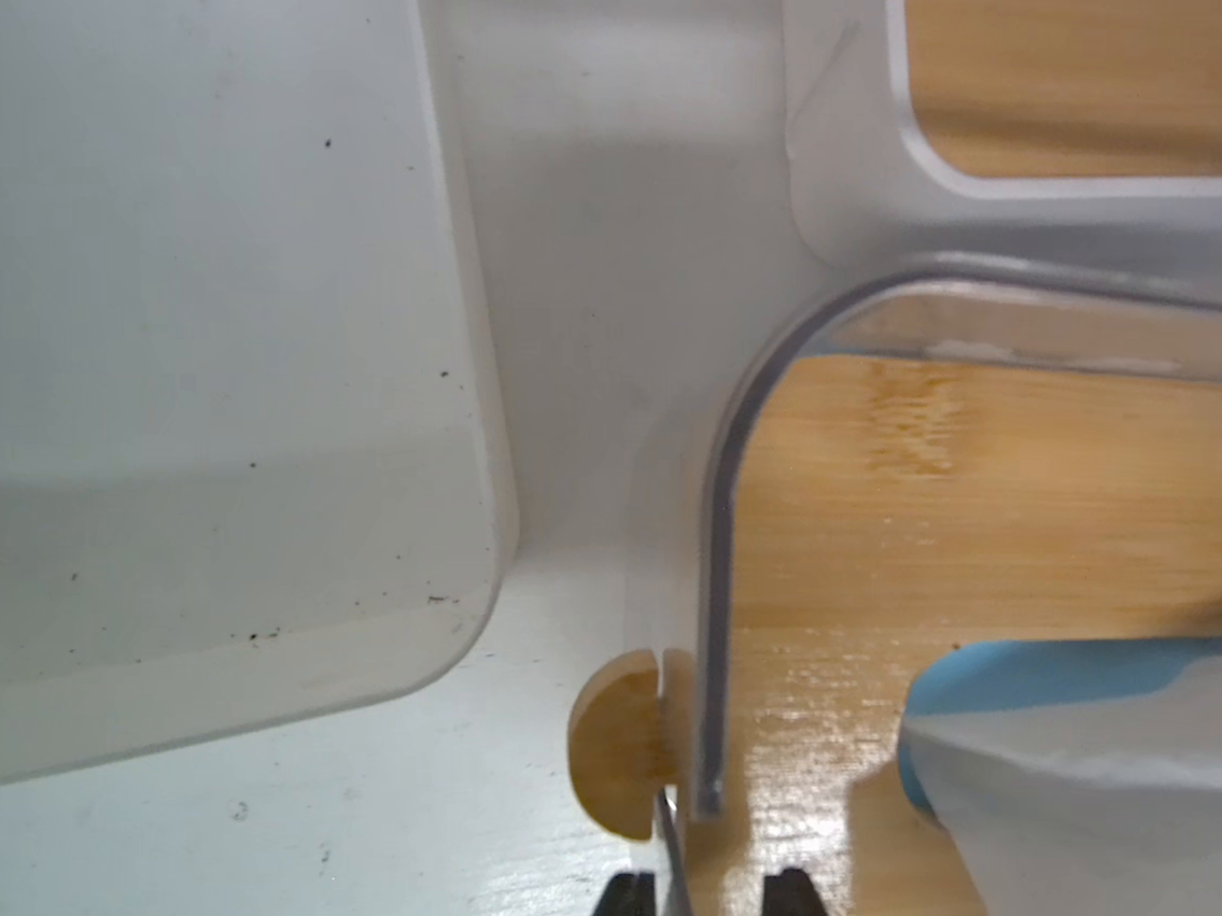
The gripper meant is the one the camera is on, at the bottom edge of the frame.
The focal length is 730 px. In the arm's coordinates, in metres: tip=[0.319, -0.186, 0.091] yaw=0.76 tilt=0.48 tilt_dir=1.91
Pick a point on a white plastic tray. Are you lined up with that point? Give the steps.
White plastic tray: at (85, 306)
Spot straight below the gripper: (698, 859)
Gap right in the picture ≈ -0.114 m
Gap up in the picture ≈ 0.086 m
Picture right, in the arm's axes = (cos(yaw), sin(yaw)) = (cos(0.76), sin(0.76)) = (0.725, 0.689)
Picture up, in the arm's axes = (-sin(yaw), cos(yaw)) = (-0.689, 0.725)
Move = gap right × picture right + gap up × picture up = -0.114 × (0.725, 0.689) + 0.086 × (-0.689, 0.725) = (-0.142, -0.016) m
Target = tip + move = (0.319, -0.186) + (-0.142, -0.016) = (0.177, -0.202) m
Distance to move = √((-0.142)² + (-0.016)²) = 0.143 m
Lined up (within 0.02 m)? 0.143 ≥ 0.02, so no
